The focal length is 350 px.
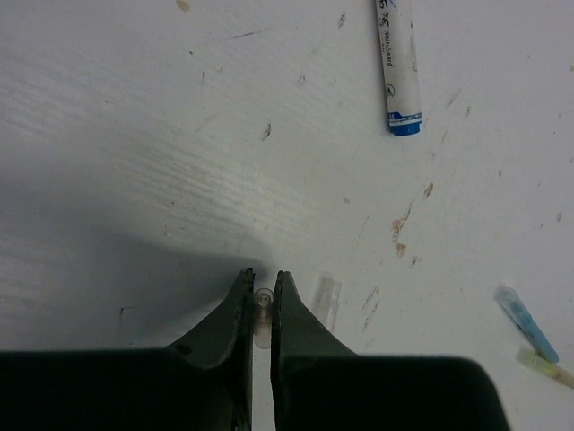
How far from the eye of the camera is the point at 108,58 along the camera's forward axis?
0.115 meters

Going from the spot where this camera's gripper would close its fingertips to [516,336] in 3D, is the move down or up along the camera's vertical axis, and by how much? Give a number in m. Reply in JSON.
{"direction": "down", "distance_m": 0.070}

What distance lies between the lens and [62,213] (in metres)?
0.115

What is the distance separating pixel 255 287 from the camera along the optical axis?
0.391 feet

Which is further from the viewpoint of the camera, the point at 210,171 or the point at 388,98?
the point at 388,98

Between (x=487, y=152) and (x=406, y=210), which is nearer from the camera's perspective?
(x=406, y=210)

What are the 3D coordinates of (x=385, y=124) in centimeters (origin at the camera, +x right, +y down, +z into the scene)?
(4.7, -4.8, 17.7)

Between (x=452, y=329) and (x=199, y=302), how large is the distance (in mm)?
176

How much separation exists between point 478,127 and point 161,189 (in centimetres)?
18.9

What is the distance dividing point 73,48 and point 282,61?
75 mm

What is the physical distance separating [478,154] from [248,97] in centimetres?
15.6

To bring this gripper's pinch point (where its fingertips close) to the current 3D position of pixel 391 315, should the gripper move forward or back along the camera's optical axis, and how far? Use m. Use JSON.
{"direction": "forward", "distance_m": 0.054}

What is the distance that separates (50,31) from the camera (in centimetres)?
10.6

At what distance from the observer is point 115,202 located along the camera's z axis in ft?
0.402

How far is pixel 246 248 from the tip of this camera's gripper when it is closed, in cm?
1.7

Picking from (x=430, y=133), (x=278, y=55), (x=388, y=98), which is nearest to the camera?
(x=278, y=55)

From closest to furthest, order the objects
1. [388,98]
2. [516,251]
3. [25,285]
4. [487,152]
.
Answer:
[25,285] → [388,98] → [487,152] → [516,251]

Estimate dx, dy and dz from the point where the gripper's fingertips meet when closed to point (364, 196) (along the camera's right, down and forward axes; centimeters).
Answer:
(4.5, -3.6, 3.0)

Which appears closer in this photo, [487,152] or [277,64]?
[277,64]

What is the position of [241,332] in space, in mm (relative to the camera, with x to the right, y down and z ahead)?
(-12, 28, 84)

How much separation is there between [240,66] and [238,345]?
10.6cm

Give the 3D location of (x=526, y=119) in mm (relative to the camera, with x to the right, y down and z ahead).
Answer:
(162, -68, 239)

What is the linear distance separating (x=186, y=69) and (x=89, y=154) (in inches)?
1.80

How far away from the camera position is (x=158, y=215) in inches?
5.13

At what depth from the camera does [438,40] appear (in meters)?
0.187

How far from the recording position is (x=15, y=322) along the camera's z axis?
11.3 centimetres

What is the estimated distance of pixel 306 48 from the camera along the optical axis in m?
0.149
